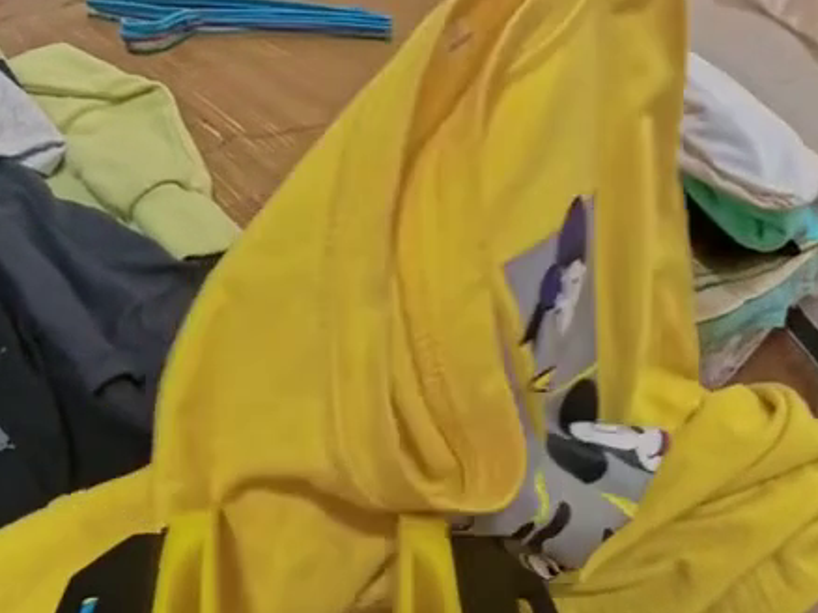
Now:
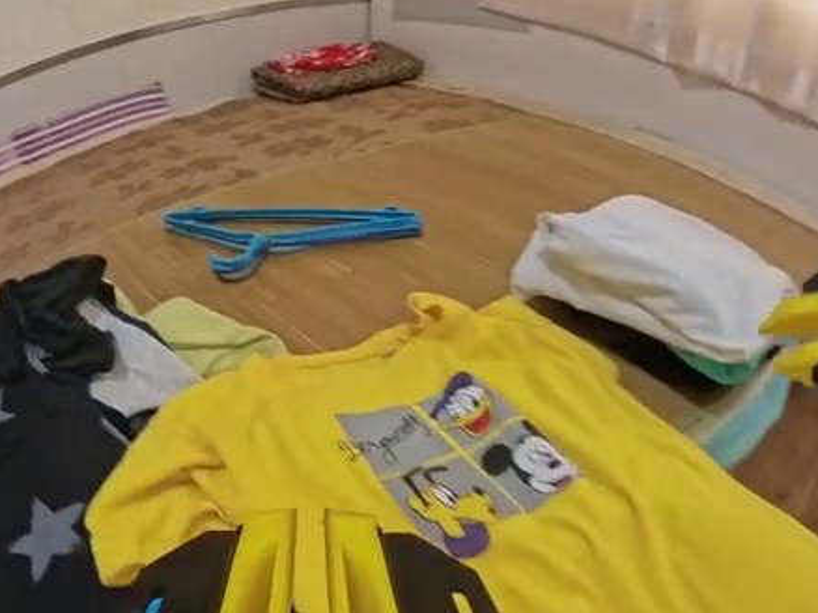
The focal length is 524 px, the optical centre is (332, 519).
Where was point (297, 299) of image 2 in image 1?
[214, 72]
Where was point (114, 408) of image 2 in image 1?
out of view
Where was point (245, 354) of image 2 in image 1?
[125, 110]
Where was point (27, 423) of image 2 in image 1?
out of view
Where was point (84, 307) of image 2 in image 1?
out of view
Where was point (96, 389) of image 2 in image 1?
out of view
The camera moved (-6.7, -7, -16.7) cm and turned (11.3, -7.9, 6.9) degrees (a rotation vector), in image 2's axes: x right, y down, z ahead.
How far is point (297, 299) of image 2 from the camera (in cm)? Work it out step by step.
Match in image 1: (214, 72)
Lens distortion: too large to triangulate
Depth ≈ 74.1 cm
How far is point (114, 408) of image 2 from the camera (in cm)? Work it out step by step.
Match in image 1: out of view, so can't triangulate
Depth ≈ 52.5 cm
